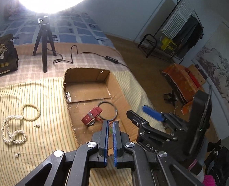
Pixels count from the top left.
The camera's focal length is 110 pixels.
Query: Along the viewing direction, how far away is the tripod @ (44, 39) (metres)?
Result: 0.272 metres
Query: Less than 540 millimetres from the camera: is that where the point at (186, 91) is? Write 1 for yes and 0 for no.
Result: 0
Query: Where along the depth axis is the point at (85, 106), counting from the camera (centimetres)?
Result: 31.6 centimetres
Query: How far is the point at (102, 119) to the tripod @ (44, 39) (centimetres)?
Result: 33.3 centimetres
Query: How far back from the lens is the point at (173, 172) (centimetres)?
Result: 4.8 centimetres
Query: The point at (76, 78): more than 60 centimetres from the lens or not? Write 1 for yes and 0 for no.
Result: 0
